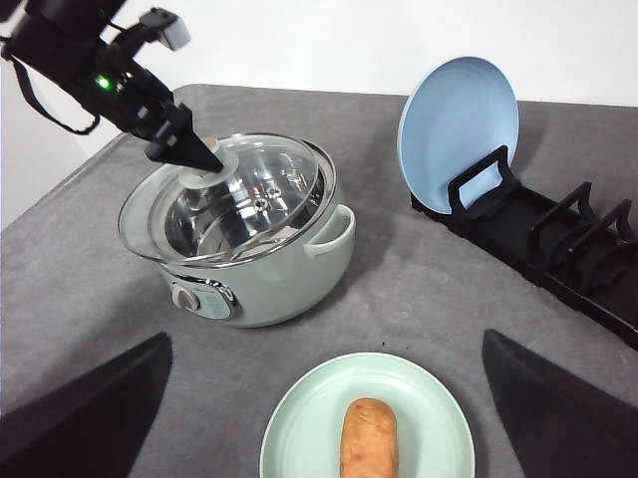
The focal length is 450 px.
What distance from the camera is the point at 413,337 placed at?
520 millimetres

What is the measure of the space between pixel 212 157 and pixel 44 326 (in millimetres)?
380

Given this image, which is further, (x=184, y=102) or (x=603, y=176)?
(x=184, y=102)

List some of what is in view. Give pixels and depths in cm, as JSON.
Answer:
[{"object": "potato", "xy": [369, 436], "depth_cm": 40.0}, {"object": "green plate", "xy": [300, 438], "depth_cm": 45.9}]

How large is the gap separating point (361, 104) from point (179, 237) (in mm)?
484

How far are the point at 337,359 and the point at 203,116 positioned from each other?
0.714 meters

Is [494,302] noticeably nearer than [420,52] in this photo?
Yes

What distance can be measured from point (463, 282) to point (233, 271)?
279 millimetres

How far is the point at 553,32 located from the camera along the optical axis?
0.700m

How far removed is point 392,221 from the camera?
0.654 m

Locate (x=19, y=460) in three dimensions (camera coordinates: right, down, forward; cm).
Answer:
(-4.7, 3.4, 6.8)

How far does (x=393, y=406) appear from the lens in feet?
1.516

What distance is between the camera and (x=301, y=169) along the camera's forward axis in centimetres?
60.6

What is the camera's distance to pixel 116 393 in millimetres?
93

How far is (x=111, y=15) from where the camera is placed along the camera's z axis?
0.386 meters

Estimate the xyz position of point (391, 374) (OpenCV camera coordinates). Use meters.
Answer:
(0.067, 0.146, 0.479)

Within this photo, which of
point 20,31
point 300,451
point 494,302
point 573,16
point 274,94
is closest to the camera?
point 20,31

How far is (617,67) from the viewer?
69.2 cm
